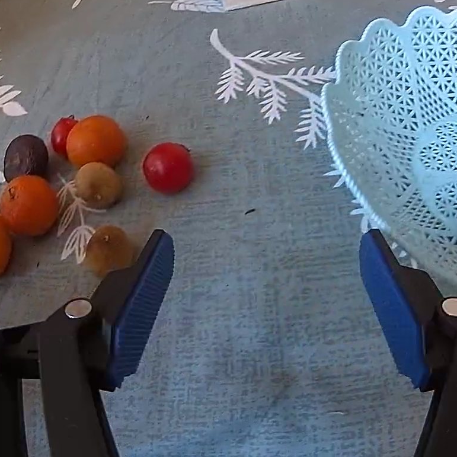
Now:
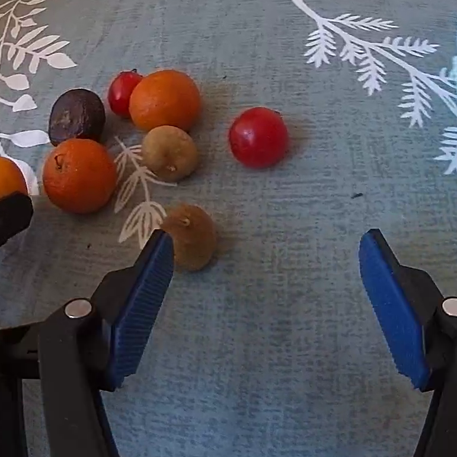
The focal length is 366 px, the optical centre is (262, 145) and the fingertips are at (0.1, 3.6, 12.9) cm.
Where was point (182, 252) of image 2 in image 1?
[103, 263]
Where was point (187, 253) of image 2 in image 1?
[107, 265]
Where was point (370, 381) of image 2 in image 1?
[261, 366]
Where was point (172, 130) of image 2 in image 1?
[98, 165]
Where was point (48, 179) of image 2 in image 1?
[4, 208]
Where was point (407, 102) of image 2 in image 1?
[304, 127]
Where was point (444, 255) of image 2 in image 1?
[328, 258]
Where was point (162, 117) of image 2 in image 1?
[90, 155]
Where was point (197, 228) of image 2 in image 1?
[114, 243]
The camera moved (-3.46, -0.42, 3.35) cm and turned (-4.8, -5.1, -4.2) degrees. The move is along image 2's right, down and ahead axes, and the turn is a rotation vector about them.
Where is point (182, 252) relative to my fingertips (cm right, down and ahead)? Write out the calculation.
Same point in image 1: (103, 263)
Lens distortion: too large to triangulate
Estimated depth ≈ 13.7 cm
Right of the camera ≈ -3.2 cm
Down from the camera ≈ 4.2 cm
From the fingertips = (right, down, depth) − fingertips = (-3.2, 4.2, 13.7) − (0.1, 3.6, 12.9) = (-3.3, 0.6, 0.8) cm
Would closing now pinch that exact spot? maybe
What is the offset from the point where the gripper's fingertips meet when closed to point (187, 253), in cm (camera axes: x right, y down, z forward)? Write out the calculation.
Same point in image 1: (107, 265)
Lens distortion: too large to triangulate
Estimated depth ≈ 13.7 cm
Right of the camera ≈ -3.0 cm
Down from the camera ≈ 4.3 cm
From the fingertips = (right, down, depth) − fingertips = (-3.0, 4.3, 13.7) − (0.1, 3.6, 12.9) = (-3.1, 0.7, 0.8) cm
Would closing now pinch that exact spot? maybe
